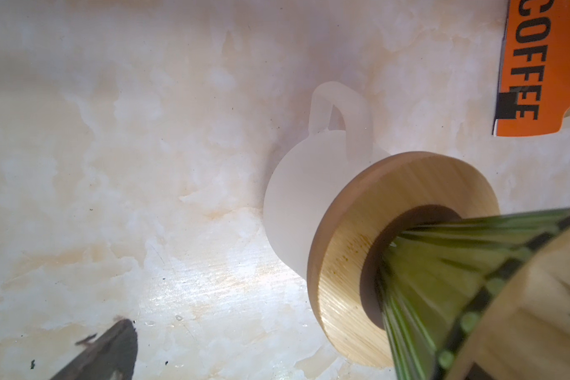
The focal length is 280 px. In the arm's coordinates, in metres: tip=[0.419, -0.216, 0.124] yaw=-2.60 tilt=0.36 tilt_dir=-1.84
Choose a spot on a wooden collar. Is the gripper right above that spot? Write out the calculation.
Wooden collar: pixel (347, 252)
Going straight down, the gripper lands at: (223, 220)
Gap right in the image ≈ 0.039 m
Gap up in the image ≈ 0.018 m (measured in the arm's xy plane; from this camera angle, the point appears below the landing spot)
Image right, in the arm's axes = (cos(yaw), sin(yaw)) = (cos(-2.60), sin(-2.60)) = (-0.857, -0.516)
Image up, in the arm's axes = (-sin(yaw), cos(yaw)) = (0.516, -0.857)
Move = gap right · image right + gap up · image up = 0.039 · (-0.857, -0.516) + 0.018 · (0.516, -0.857) = (-0.024, -0.036) m
Goal = tip + move = (0.419, -0.216) + (-0.024, -0.036) = (0.395, -0.252) m
Length of the move = √((-0.024)² + (-0.036)²) = 0.043 m
Lined up (within 0.02 m)? 0.043 ≥ 0.02, so no
